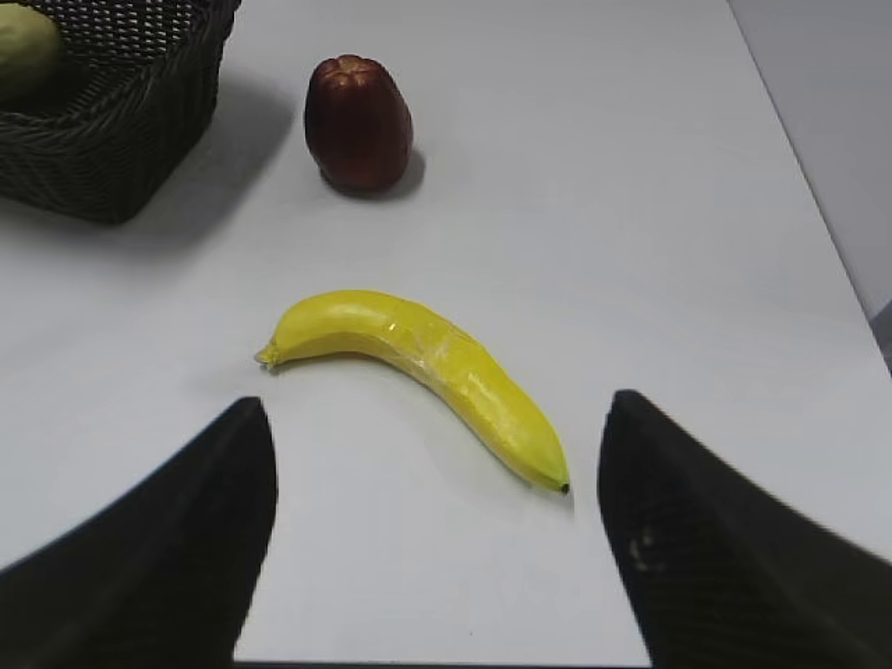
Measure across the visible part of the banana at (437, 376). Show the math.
Physical span ≈ 15.3 cm
Edges: (287, 312), (549, 425)
Span in pixels = √((549 - 287)² + (425 - 312)²) = 285 px
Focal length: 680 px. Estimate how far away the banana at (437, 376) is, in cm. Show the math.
Distance = focal length · physical span / span in pixels = 680 · 15.3 / 285 = 36.5 cm
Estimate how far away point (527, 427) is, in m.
0.334
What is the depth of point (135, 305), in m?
0.400
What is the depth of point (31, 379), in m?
0.369
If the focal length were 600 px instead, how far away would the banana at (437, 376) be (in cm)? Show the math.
Distance = focal length · physical span / span in pixels = 600 · 15.3 / 285 = 32.2 cm
